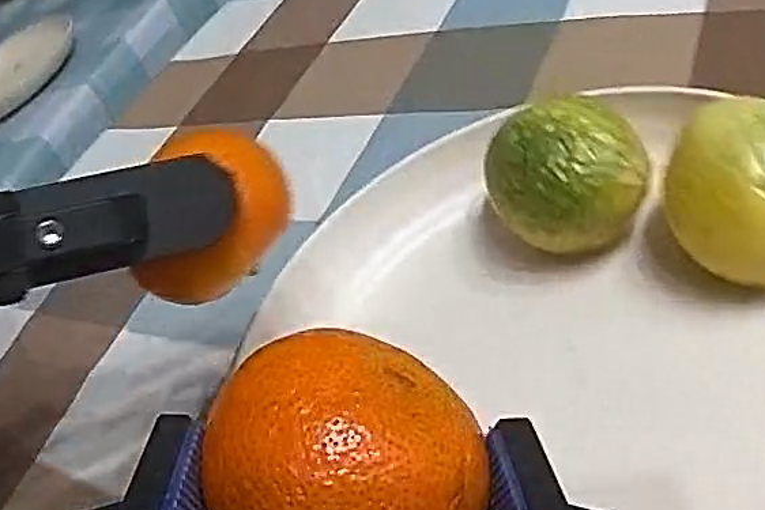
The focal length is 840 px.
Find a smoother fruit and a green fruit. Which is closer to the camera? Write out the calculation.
Smoother fruit: pixel (345, 463), depth ≈ 9.7 cm
Green fruit: pixel (564, 162), depth ≈ 21.9 cm
Depths: 9.7 < 21.9
Answer: smoother fruit
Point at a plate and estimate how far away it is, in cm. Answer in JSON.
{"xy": [12, 70], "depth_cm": 85.7}
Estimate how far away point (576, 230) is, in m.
0.224
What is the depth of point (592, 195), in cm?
21.6
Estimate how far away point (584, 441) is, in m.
0.202
